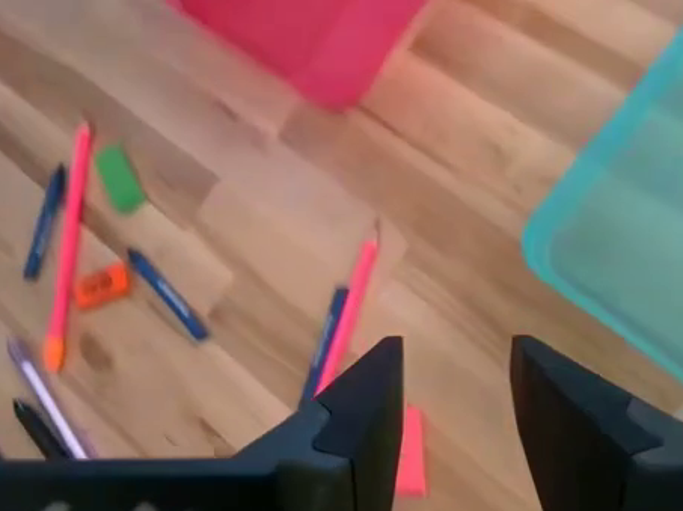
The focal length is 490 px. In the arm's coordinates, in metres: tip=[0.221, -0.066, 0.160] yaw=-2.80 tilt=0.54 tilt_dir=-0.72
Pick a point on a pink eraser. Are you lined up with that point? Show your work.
Pink eraser: at (412, 474)
Going straight down, the gripper lands at: (520, 336)
Offset right in the image ~ -0.063 m
Offset up in the image ~ -0.081 m
Image right, in the arm's axes = (cos(yaw), sin(yaw)) = (cos(-2.80), sin(-2.80)) = (-0.942, -0.335)
Image up, in the arm's axes = (-sin(yaw), cos(yaw)) = (0.335, -0.942)
Move = offset right * image right + offset up * image up = -0.063 * (-0.942, -0.335) + (-0.081) * (0.335, -0.942) = (0.032, 0.097) m
New position = tip + move = (0.221, -0.066) + (0.032, 0.097) = (0.253, 0.031) m
Length of the move = sqrt(0.032**2 + 0.097**2) = 0.102 m
Lined up (within 0.02 m)? 0.102 >= 0.02, so no
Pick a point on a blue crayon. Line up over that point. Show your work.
Blue crayon: at (143, 269)
Going straight down, the gripper lands at: (520, 336)
Offset right in the image ~ -0.254 m
Offset up in the image ~ 0.043 m
Image right, in the arm's axes = (cos(yaw), sin(yaw)) = (cos(-2.80), sin(-2.80)) = (-0.942, -0.335)
Image up, in the arm's axes = (-sin(yaw), cos(yaw)) = (0.335, -0.942)
Move = offset right * image right + offset up * image up = -0.254 * (-0.942, -0.335) + 0.043 * (0.335, -0.942) = (0.254, 0.045) m
New position = tip + move = (0.221, -0.066) + (0.254, 0.045) = (0.475, -0.021) m
Length of the move = sqrt(0.254**2 + 0.045**2) = 0.258 m
Lined up before moving (within 0.02 m)? 0.258 >= 0.02, so no
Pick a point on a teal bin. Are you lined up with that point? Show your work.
Teal bin: at (659, 240)
Going straight down, the gripper lands at: (520, 336)
Offset right in the image ~ 0.075 m
Offset up in the image ~ 0.052 m
Image right, in the arm's axes = (cos(yaw), sin(yaw)) = (cos(-2.80), sin(-2.80)) = (-0.942, -0.335)
Image up, in the arm's axes = (-sin(yaw), cos(yaw)) = (0.335, -0.942)
Move = offset right * image right + offset up * image up = 0.075 * (-0.942, -0.335) + 0.052 * (0.335, -0.942) = (-0.053, -0.074) m
New position = tip + move = (0.221, -0.066) + (-0.053, -0.074) = (0.168, -0.140) m
Length of the move = sqrt((-0.053)**2 + (-0.074)**2) = 0.091 m
Lined up (within 0.02 m)? 0.091 >= 0.02, so no
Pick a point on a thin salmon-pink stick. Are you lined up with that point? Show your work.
Thin salmon-pink stick: at (53, 348)
Going straight down, the gripper lands at: (520, 336)
Offset right in the image ~ -0.325 m
Offset up in the image ~ -0.014 m
Image right, in the arm's axes = (cos(yaw), sin(yaw)) = (cos(-2.80), sin(-2.80)) = (-0.942, -0.335)
Image up, in the arm's axes = (-sin(yaw), cos(yaw)) = (0.335, -0.942)
Move = offset right * image right + offset up * image up = -0.325 * (-0.942, -0.335) + (-0.014) * (0.335, -0.942) = (0.301, 0.122) m
New position = tip + move = (0.221, -0.066) + (0.301, 0.122) = (0.522, 0.056) m
Length of the move = sqrt(0.301**2 + 0.122**2) = 0.325 m
Lined up (within 0.02 m)? 0.325 >= 0.02, so no
